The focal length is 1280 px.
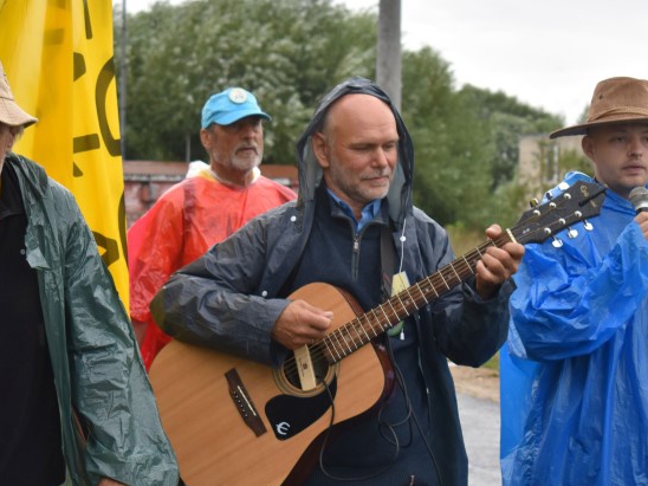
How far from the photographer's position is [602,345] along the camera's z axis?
14.2 ft

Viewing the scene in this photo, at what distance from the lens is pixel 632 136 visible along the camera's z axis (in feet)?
14.9

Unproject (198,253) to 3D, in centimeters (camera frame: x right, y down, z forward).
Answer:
(-60, 5, 612)

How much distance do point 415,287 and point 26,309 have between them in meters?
1.13

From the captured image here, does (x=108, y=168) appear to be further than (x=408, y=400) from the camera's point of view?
Yes

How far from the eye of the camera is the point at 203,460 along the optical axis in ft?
13.2

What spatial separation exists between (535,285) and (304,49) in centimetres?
4481

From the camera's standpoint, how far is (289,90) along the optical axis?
4711cm

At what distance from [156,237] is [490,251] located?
2877mm

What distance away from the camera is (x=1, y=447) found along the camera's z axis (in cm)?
326

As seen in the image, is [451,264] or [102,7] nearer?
[451,264]

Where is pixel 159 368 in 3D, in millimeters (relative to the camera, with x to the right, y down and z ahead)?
(-543, 413, 4215)

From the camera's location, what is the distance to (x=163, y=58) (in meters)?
49.3

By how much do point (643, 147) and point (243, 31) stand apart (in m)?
43.9

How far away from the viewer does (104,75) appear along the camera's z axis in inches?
179

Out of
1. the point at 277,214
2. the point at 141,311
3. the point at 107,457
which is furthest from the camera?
the point at 141,311

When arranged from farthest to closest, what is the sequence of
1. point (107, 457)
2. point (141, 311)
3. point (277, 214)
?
point (141, 311) > point (277, 214) > point (107, 457)

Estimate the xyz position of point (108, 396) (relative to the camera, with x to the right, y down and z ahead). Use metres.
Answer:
(-0.58, 0.41, 3.43)

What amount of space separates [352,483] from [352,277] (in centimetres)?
61

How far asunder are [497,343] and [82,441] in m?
1.21

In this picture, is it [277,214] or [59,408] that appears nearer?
[59,408]

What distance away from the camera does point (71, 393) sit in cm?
346

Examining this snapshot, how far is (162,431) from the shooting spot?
3505 millimetres
